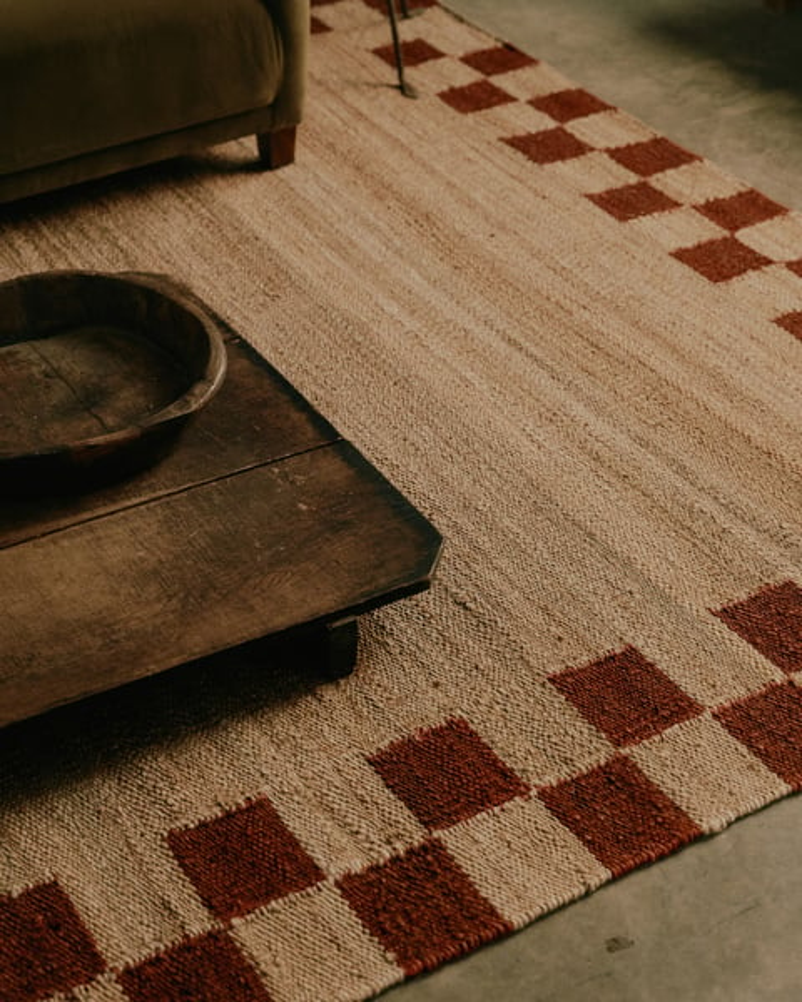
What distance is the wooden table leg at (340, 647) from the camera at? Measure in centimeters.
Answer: Approx. 214.6cm
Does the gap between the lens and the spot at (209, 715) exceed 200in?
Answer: No
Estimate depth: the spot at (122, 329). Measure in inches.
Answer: Approx. 91.0in
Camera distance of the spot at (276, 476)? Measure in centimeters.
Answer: Approx. 214.6cm
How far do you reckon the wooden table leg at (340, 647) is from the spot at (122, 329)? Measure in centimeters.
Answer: Approx. 45.3cm
